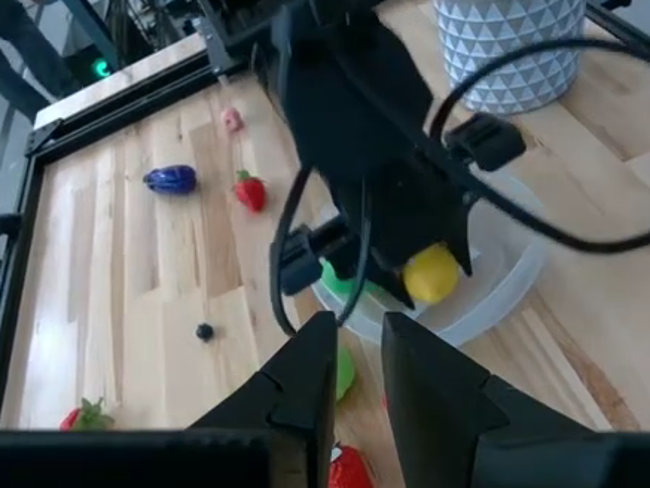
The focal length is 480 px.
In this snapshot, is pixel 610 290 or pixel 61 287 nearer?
pixel 610 290

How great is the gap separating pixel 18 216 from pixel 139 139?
7.35 inches

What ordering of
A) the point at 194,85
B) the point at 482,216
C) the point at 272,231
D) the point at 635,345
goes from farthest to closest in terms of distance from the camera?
the point at 194,85, the point at 272,231, the point at 482,216, the point at 635,345

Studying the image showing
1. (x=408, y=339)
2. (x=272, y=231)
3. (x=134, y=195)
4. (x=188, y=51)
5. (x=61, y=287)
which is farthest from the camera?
(x=188, y=51)

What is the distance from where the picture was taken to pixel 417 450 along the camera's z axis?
0.262 feet

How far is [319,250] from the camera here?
31.7cm

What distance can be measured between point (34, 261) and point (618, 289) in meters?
0.626

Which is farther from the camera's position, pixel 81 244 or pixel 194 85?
pixel 194 85

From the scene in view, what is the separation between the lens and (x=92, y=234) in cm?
58.9

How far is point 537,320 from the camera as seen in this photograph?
0.351m

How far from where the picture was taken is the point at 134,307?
493 mm

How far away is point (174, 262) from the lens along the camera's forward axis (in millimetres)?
512

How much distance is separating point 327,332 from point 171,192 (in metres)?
0.519

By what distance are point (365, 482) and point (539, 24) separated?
38.5 cm

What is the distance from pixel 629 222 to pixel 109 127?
67.2cm

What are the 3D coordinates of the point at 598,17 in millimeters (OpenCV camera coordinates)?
(297, -246, 523)

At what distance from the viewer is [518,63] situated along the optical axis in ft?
1.417

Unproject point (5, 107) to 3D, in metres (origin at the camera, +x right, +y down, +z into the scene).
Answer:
(-2.072, -0.881, 3.098)

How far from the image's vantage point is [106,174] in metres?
0.658

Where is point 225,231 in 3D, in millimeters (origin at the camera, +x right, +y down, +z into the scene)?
(-107, -13, 516)

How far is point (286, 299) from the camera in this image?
438mm

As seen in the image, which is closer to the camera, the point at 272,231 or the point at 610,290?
the point at 610,290

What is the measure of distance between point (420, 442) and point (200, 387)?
368mm
